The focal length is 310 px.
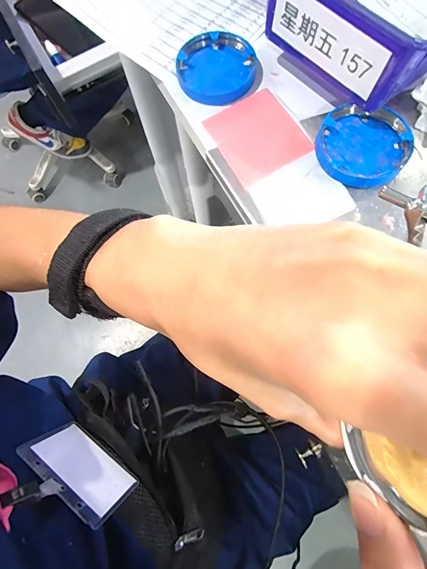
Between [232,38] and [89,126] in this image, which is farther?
[89,126]

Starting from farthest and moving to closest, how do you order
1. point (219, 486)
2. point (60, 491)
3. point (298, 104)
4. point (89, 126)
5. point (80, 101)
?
1. point (89, 126)
2. point (80, 101)
3. point (219, 486)
4. point (298, 104)
5. point (60, 491)

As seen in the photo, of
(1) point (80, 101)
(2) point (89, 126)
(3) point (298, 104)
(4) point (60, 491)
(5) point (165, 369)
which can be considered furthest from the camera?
(2) point (89, 126)

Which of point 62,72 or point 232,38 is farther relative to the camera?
point 62,72

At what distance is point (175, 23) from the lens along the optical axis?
1.135ft

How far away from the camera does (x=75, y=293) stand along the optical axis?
0.147 m

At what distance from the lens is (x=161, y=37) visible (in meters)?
0.345

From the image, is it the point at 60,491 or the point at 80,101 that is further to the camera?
the point at 80,101

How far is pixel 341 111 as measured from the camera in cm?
28.2

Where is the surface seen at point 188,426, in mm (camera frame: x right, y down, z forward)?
(-30, 170, 374)

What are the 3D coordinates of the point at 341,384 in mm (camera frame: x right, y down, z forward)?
(28, 22, 67)

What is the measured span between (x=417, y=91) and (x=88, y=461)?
1.573 feet

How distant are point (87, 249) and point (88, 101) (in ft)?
3.373

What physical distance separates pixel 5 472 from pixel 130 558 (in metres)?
0.161

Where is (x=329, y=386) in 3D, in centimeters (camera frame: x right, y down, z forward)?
(2.5, 2.2, 6.9)

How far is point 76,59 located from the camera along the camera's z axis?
0.533 meters

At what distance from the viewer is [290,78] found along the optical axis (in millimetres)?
321

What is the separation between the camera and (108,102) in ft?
3.268

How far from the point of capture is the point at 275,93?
310 millimetres

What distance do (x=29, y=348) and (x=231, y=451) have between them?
854 millimetres

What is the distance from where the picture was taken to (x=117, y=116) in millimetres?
1275

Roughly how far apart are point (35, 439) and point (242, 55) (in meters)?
0.438

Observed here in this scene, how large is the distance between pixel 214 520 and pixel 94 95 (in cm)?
109.5
